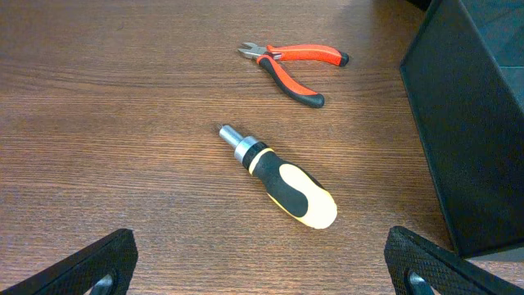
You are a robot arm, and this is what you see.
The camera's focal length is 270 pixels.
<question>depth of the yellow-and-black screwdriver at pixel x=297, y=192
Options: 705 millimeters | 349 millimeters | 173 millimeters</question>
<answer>173 millimeters</answer>
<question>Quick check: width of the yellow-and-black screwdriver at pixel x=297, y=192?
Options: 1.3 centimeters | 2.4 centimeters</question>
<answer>2.4 centimeters</answer>
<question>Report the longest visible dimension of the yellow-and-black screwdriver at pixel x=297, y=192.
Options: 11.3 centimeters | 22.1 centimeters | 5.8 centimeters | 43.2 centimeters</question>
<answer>11.3 centimeters</answer>
